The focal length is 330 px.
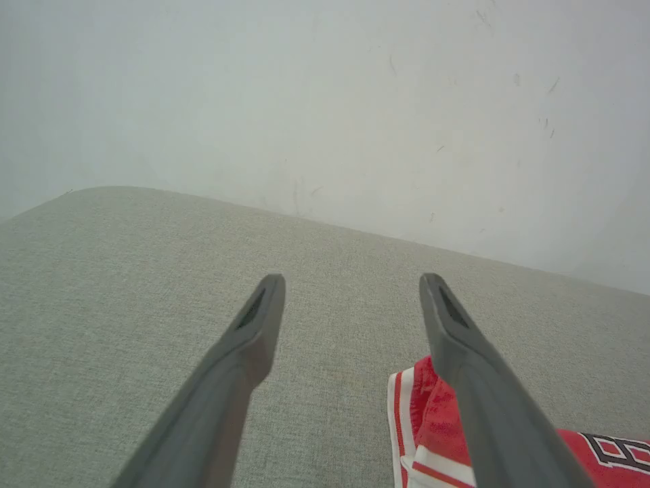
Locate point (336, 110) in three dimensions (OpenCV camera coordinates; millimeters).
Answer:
(21, -231, 585)

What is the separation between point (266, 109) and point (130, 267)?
387mm

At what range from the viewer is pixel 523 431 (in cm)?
5.3

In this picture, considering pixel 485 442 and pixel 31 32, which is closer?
pixel 485 442

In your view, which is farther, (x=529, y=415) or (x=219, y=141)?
(x=219, y=141)

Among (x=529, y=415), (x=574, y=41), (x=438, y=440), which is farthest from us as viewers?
(x=574, y=41)

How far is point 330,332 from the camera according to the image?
0.890 feet

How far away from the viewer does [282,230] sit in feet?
1.437

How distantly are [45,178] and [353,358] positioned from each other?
0.782 m

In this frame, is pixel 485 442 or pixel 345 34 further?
pixel 345 34

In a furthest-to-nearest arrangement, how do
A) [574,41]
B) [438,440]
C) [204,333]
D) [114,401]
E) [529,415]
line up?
[574,41], [204,333], [114,401], [438,440], [529,415]

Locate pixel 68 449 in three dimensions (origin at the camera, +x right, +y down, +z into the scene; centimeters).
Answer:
(-13.7, 11.0, 18.1)

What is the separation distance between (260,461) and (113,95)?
2.209 feet

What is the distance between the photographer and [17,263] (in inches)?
12.34

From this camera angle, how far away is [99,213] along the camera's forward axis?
418mm

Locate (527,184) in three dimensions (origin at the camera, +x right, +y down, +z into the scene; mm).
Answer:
(383, -115, 589)

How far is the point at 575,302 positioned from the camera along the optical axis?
15.31 inches

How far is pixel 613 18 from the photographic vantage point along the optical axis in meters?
0.462

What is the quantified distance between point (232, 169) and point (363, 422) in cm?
55.5

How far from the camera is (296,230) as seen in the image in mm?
444

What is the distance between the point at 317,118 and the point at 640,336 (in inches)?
22.48

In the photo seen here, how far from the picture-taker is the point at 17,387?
207 mm

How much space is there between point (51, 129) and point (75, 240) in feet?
1.522
